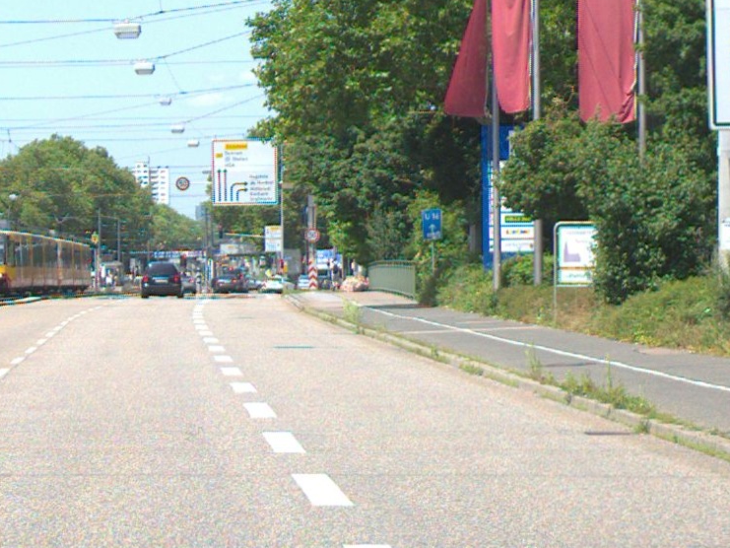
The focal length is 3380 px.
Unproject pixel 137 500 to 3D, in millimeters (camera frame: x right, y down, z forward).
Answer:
(-1361, 1342, 20124)

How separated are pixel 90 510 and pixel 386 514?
1.76 metres

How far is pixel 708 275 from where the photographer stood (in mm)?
51088

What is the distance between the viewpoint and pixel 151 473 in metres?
22.5

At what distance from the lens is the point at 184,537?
1746cm

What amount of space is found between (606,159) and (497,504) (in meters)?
48.3

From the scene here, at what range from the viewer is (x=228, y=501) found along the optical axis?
66.2ft

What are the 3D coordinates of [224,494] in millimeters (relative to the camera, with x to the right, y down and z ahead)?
(-857, 1332, 20564)

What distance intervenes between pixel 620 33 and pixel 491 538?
61.7 m

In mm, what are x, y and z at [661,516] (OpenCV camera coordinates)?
(1662, 1356, 19063)

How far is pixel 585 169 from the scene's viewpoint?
67.9 m

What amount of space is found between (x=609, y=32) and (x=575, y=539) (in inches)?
2432

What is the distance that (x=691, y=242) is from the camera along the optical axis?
188 feet

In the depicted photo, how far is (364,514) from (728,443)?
7971 mm

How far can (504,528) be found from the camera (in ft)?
59.9

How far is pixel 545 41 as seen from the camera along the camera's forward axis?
7432 centimetres

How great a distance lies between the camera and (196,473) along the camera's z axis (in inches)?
884
